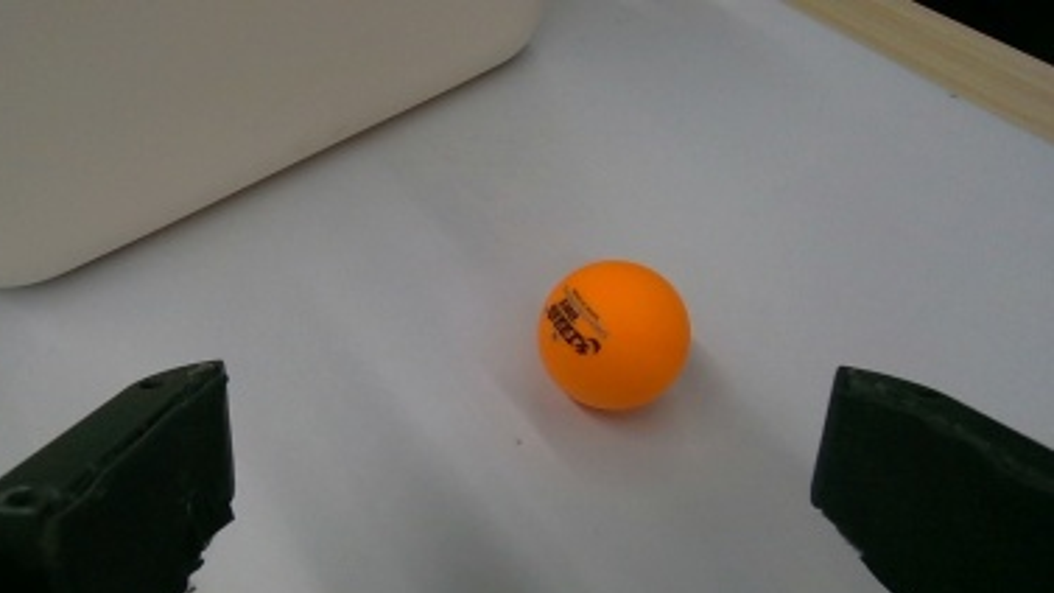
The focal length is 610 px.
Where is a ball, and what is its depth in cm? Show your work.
Position in the image: (613, 334)
Opposite edges: (613, 261), (613, 412)
Size in pixels = 412 − 261 = 151 px
Real size ≈ 3.9 cm
Distance from the camera = focal length × real size / size in pixels = 610 × 3.9 / 151 = 15.8 cm
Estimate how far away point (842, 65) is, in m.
0.265
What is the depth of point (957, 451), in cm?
7.2
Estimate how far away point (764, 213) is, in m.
0.217
